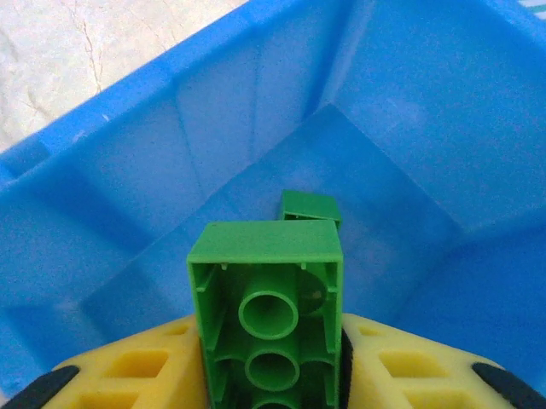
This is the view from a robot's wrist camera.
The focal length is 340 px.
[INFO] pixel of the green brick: <265, 256>
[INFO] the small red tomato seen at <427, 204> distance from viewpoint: Not found.
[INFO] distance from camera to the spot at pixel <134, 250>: 0.18 metres.
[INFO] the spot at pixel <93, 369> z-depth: 0.06 metres.
